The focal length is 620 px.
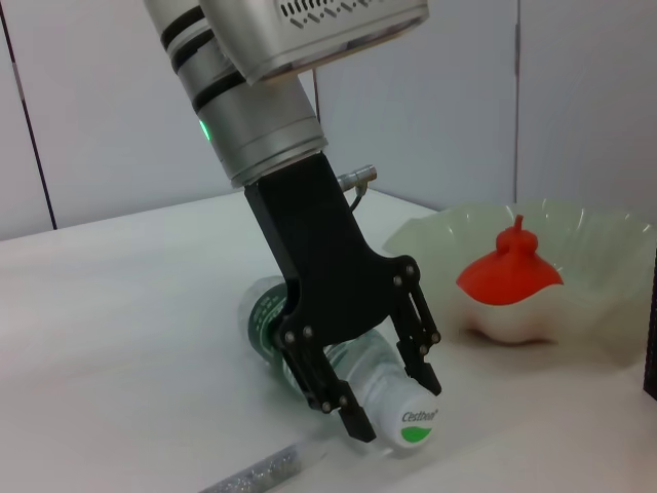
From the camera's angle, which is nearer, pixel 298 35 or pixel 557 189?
pixel 298 35

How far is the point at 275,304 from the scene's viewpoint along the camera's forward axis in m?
0.411

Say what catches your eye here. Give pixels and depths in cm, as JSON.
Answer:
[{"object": "cap", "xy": [411, 425], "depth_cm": 32.1}]

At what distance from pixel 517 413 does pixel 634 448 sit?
0.064 m

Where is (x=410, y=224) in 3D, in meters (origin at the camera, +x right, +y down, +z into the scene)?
(0.065, -0.020, 0.541)

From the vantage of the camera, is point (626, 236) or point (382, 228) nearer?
point (626, 236)

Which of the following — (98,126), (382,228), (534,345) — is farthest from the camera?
(98,126)

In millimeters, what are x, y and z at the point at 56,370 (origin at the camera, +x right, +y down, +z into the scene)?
(-208, 91, 468)

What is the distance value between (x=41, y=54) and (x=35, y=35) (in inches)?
0.93

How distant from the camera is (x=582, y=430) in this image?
1.159 feet

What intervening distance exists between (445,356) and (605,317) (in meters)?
0.109

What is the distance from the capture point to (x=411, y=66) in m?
0.752

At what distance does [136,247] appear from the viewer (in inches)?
28.62

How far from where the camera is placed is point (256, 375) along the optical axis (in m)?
0.438

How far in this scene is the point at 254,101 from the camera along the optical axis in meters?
0.289

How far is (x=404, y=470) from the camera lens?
33.4cm

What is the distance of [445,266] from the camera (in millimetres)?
545

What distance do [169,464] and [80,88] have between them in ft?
2.023
